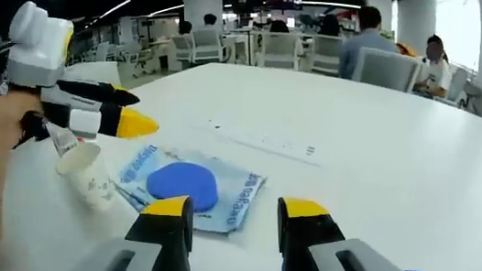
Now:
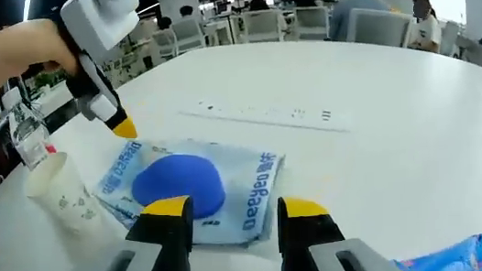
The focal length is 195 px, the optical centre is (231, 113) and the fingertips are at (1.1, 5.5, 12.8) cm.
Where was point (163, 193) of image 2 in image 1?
[172, 190]
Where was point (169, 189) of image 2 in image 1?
[175, 188]
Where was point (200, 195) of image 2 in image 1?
[199, 195]
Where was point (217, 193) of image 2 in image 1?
[212, 196]
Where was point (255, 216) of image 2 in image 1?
[236, 216]
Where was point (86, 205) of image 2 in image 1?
[108, 189]
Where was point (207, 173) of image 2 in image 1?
[207, 180]
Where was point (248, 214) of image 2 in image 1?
[232, 214]
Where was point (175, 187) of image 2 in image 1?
[180, 186]
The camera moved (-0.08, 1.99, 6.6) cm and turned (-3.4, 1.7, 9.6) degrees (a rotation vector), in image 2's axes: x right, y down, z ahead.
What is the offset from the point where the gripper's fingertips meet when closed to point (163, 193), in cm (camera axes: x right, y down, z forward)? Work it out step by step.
Match in image 1: (172, 190)
Lens distortion: too large to triangulate
Estimated depth ≈ 17.7 cm
Right of the camera ≈ -6.9 cm
Down from the camera ≈ 8.2 cm
From the fingertips = (right, down, depth) − fingertips = (-6.9, 8.2, 17.7) − (1.1, 5.5, 12.8) = (-8.0, 2.7, 4.9) cm
Between the fingers? no
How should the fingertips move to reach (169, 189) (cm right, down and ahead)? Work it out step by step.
Match in image 1: (175, 188)
Lens distortion: too large to triangulate
Estimated depth ≈ 17.9 cm
Right of the camera ≈ -6.3 cm
Down from the camera ≈ 7.8 cm
From the fingertips = (right, down, depth) − fingertips = (-6.3, 7.8, 17.9) − (1.1, 5.5, 12.8) = (-7.4, 2.3, 5.1) cm
Between the fingers? no
